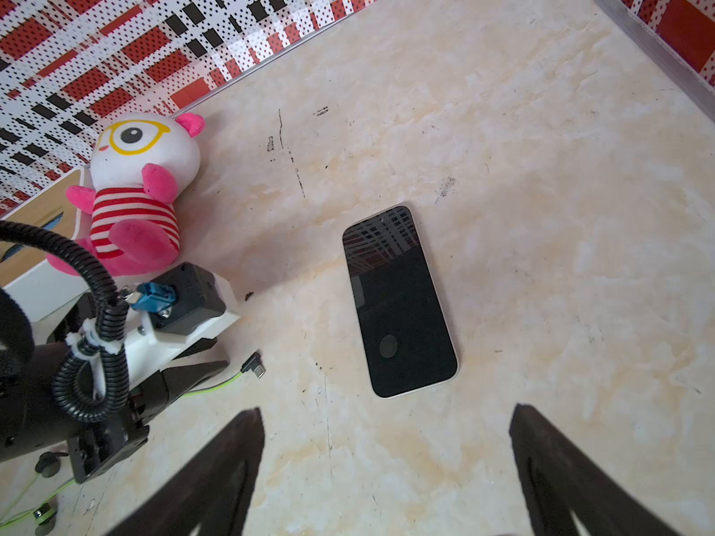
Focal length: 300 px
In camera coordinates, the spot at pixel (203,94) has a depth of 532 mm.
In camera coordinates, the spot at pixel (411,328) has a depth of 245 mm.
In camera coordinates, the spot at pixel (135,342) has a depth of 191 mm.
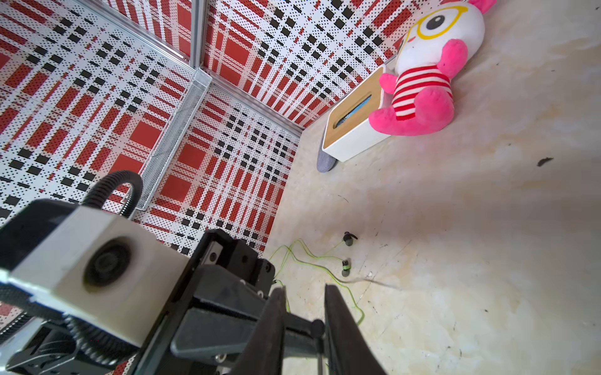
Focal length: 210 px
In camera coordinates, the spot at pixel (497,132) has a depth of 247 mm.
In camera coordinates, the spot at pixel (414,43) has a depth of 308 mm.
In camera coordinates, the spot at pixel (228,295) has a depth of 127 mm.
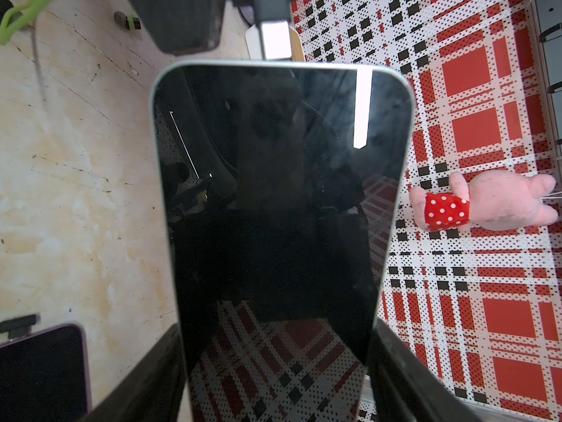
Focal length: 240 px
In camera coordinates, the spot at pixel (33,287) has a depth of 177 mm.
In camera coordinates, the spot at pixel (524,20) has a depth of 439 mm.
In camera coordinates, the spot at pixel (534,198) has a depth of 396 mm.
